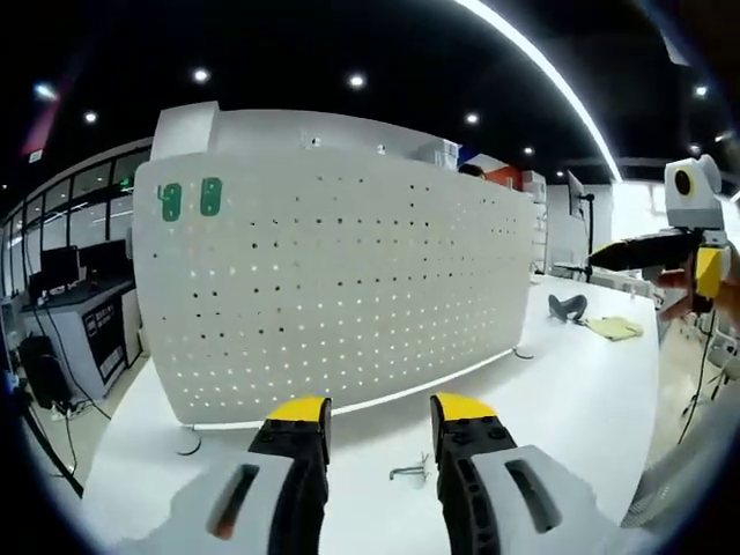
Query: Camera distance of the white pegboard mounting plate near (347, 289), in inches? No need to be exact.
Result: I'd say 12 in.
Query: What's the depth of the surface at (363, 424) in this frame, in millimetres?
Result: Close to 314 mm.
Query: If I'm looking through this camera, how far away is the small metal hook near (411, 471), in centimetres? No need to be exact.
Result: Somewhere near 23 cm.
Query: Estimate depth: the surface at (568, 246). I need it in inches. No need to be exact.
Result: Its depth is about 156 in.
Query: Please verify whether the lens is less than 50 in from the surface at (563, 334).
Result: Yes.
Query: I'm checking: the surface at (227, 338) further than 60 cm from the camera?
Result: No.
